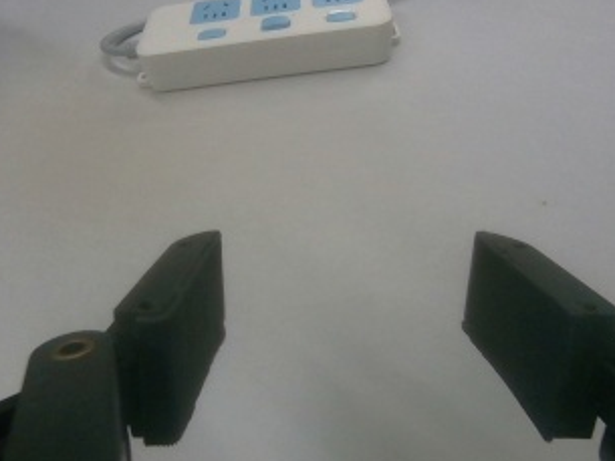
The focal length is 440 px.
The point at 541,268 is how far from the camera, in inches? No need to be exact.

About 3in from the camera.

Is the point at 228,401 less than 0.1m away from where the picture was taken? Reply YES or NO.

NO

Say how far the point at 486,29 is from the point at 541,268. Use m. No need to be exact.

It comes to 0.28m.

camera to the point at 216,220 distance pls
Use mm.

I'd say 222mm.

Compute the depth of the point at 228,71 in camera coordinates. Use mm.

I'd say 288mm.

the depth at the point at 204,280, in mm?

The camera is 84mm from the point at 204,280.

